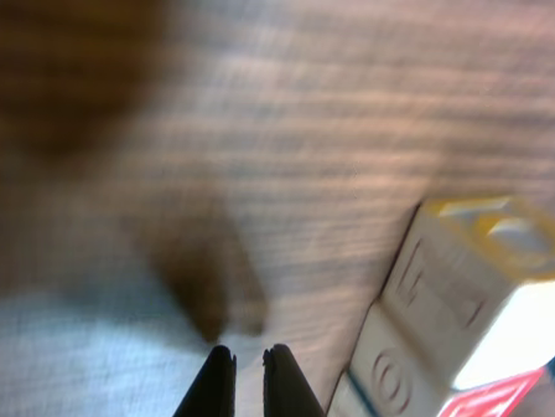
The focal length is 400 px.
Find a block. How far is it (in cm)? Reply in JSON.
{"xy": [502, 279], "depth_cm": 7.4}
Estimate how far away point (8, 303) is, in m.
0.072
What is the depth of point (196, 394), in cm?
7.0
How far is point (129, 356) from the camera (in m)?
0.091
